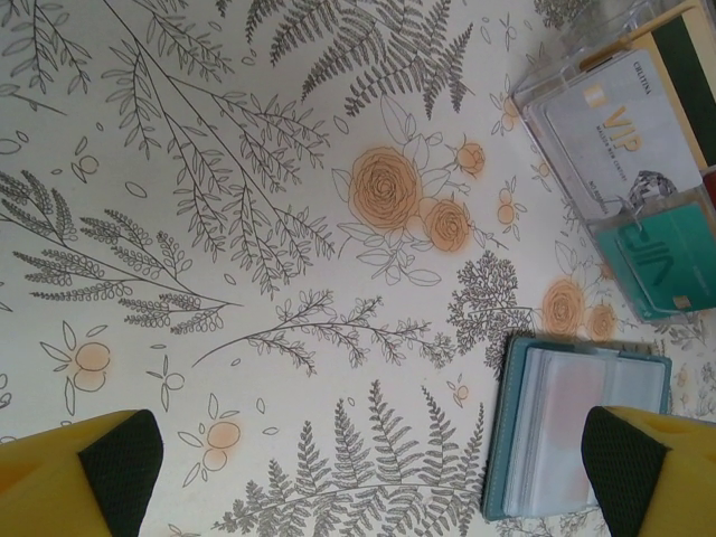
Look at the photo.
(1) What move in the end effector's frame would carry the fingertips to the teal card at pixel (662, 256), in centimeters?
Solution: Right: 18.8 cm / down: 4.1 cm / forward: 18.1 cm.
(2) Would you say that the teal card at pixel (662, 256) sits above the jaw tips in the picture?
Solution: Yes.
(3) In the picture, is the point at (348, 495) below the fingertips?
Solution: Yes.
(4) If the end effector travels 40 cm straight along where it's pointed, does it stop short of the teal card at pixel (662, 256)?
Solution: No.
